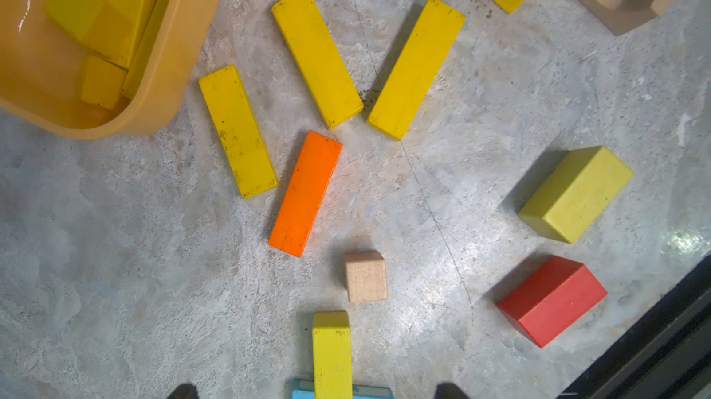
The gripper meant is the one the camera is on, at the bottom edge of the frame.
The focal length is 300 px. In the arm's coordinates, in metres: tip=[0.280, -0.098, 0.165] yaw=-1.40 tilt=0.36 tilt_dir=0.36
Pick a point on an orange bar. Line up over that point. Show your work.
Orange bar: pixel (305, 193)
Going straight down, the gripper lands at: (329, 265)
Gap right in the image ~ -0.019 m
Gap up in the image ~ 0.056 m
Image right, in the arm's axes = (cos(yaw), sin(yaw)) = (cos(-1.40), sin(-1.40)) = (0.170, -0.985)
Image up, in the arm's axes = (-sin(yaw), cos(yaw)) = (0.985, 0.170)
Move = gap right * image right + gap up * image up = -0.019 * (0.170, -0.985) + 0.056 * (0.985, 0.170) = (0.052, 0.028) m
New position = tip + move = (0.280, -0.098) + (0.052, 0.028) = (0.332, -0.070) m
Length of the move = sqrt(0.052**2 + 0.028**2) = 0.059 m
Already lined up (within 0.02 m)? 0.059 >= 0.02, so no
